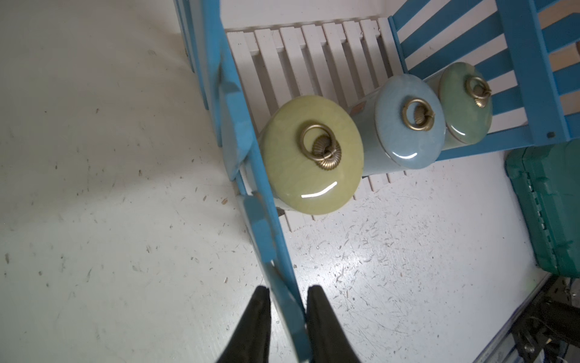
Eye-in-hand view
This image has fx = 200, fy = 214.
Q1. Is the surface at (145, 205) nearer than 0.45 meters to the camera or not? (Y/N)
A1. Y.

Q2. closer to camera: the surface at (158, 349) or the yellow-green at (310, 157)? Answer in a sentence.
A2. Looking at the surface at (158, 349) and the yellow-green at (310, 157), what sits nearer the lens is the yellow-green at (310, 157).

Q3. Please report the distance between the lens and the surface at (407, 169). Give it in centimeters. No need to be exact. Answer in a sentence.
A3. In this image, the depth of the surface at (407, 169) is roughly 18 centimeters.

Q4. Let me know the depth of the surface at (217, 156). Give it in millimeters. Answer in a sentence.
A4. The surface at (217, 156) has a depth from the camera of 217 millimeters.

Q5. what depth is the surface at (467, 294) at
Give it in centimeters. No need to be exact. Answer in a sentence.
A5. The surface at (467, 294) sits 34 centimeters from the camera.

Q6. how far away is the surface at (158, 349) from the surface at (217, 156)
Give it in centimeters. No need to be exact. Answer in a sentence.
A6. The estimated distance from the surface at (158, 349) to the surface at (217, 156) is 18 centimeters.

